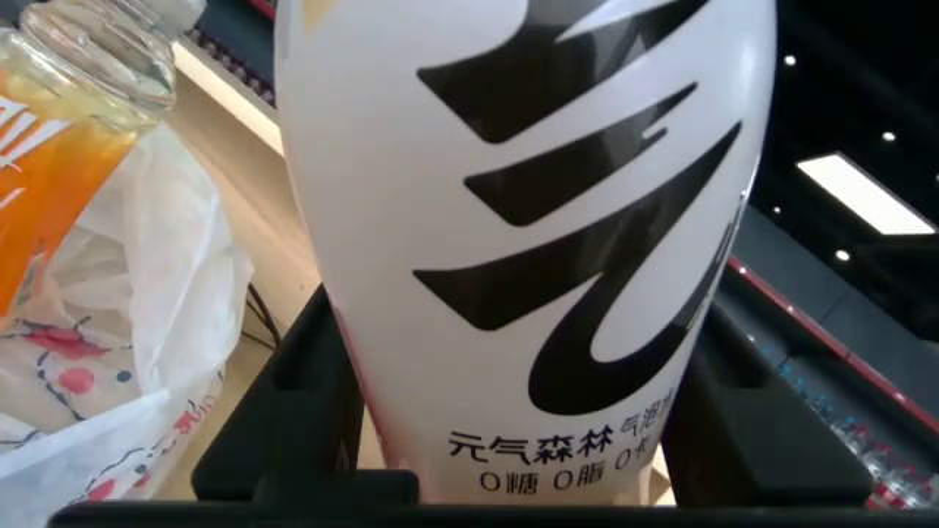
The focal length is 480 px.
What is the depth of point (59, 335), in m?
0.282
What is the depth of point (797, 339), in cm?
179.8
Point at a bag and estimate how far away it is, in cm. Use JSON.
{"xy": [119, 343], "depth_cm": 29.9}
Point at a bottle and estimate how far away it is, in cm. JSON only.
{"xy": [523, 137], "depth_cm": 5.0}
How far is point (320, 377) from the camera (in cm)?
8.2
